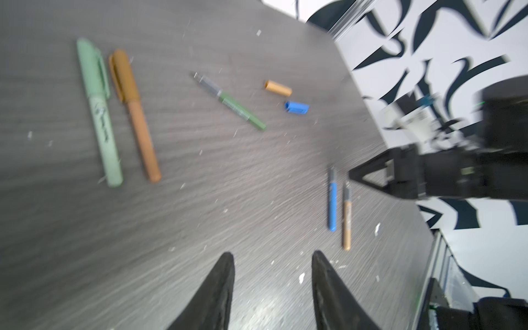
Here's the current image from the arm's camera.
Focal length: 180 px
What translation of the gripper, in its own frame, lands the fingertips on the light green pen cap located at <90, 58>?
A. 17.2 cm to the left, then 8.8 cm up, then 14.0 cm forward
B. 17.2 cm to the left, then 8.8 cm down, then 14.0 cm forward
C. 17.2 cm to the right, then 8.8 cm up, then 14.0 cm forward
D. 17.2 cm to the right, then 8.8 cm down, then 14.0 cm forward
A. 17.2 cm to the left, then 8.8 cm up, then 14.0 cm forward
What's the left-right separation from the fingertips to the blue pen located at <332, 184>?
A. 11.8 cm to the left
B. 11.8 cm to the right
B. 11.8 cm to the right
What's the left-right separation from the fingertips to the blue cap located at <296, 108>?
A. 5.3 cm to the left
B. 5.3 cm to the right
B. 5.3 cm to the right
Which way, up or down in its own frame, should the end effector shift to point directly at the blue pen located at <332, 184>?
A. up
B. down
B. down
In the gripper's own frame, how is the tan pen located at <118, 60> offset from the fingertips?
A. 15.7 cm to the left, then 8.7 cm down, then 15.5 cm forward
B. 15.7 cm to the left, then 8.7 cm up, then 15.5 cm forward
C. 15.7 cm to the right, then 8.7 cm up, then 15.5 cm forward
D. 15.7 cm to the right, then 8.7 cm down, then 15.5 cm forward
B. 15.7 cm to the left, then 8.7 cm up, then 15.5 cm forward
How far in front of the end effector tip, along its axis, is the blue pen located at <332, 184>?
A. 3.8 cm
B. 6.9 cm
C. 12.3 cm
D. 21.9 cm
D. 21.9 cm
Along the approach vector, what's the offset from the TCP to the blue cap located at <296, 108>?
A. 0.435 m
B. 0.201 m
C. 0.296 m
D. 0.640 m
C. 0.296 m
